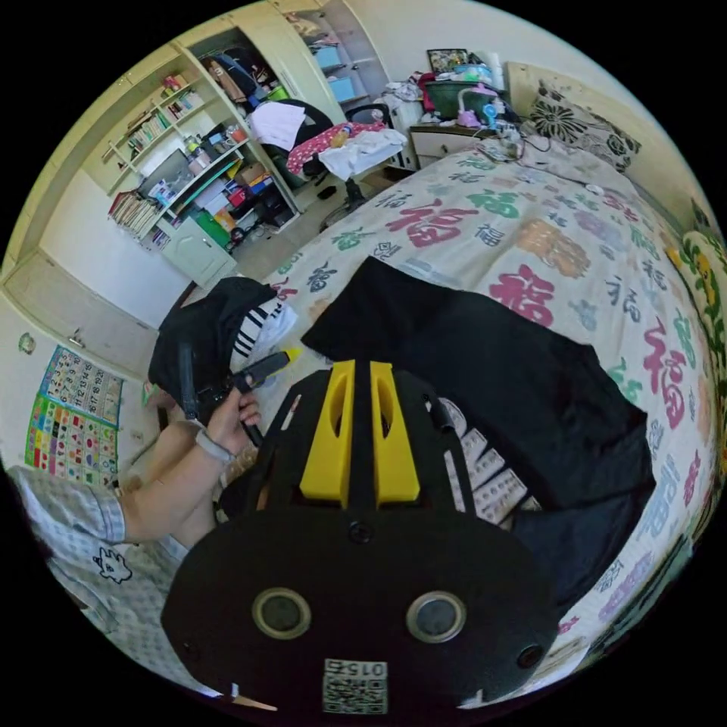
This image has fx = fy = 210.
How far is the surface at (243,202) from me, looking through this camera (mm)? Approximately 1404 mm.
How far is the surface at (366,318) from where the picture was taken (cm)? Approximately 32.6 cm.
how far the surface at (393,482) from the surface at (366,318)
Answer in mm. Approximately 288 mm.
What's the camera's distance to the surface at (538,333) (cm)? Approximately 23.2 cm.
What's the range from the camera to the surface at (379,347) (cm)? Approximately 30.2 cm.
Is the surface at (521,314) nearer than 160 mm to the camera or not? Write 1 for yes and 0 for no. 0
